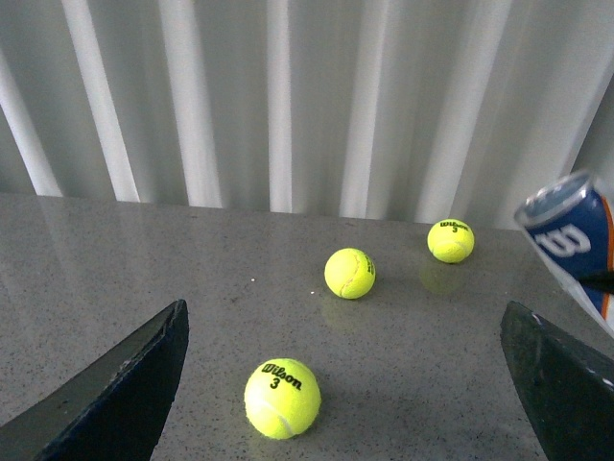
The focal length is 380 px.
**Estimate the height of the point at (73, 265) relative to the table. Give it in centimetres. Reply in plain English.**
Measured up from the table, the point at (73, 265) is at 0.0 cm.

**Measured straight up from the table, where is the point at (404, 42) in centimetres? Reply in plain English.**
Measured up from the table, the point at (404, 42) is at 29.9 cm.

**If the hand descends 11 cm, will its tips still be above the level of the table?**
Yes.

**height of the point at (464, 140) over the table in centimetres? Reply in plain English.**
Measured up from the table, the point at (464, 140) is at 16.3 cm.

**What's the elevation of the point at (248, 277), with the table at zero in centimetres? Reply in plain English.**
Measured up from the table, the point at (248, 277) is at 0.0 cm.

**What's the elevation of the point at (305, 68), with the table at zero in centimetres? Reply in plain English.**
Relative to the table, the height of the point at (305, 68) is 25.4 cm.

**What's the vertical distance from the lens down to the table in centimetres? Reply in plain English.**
The lens's height over the table is 33.4 cm.

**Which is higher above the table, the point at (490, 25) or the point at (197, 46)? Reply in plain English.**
Of the point at (490, 25) and the point at (197, 46), the point at (490, 25) is higher.

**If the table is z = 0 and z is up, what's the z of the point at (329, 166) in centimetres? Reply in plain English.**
The point at (329, 166) is 9.2 cm above the table.

